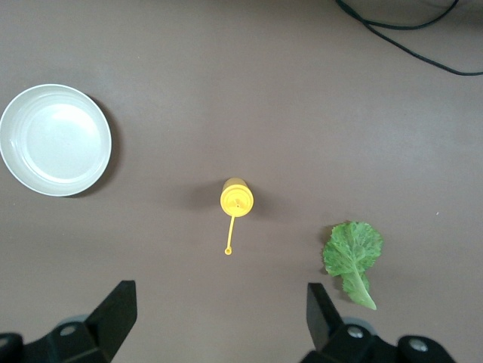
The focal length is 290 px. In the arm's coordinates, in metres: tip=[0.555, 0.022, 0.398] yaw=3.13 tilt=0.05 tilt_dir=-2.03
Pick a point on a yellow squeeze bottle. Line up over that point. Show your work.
Yellow squeeze bottle: at (237, 197)
Spot straight below the gripper: (230, 212)
Offset right in the image ≈ 0.010 m
Offset up in the image ≈ 0.022 m
Image right, in the arm's axes = (cos(yaw), sin(yaw)) = (cos(3.13), sin(3.13)) = (-1.000, 0.012)
Image up, in the arm's axes = (-sin(yaw), cos(yaw)) = (-0.012, -1.000)
Move = offset right × image right + offset up × image up = 0.010 × (-1.000, 0.012) + 0.022 × (-0.012, -1.000) = (-0.010, -0.022) m
New position = tip + move = (0.555, 0.022) + (-0.010, -0.022) = (0.545, 0.000) m
Length of the move = √((-0.010)² + (-0.022)²) = 0.024 m
Lined up before moving (within 0.02 m)? 0.024 ≥ 0.02, so no
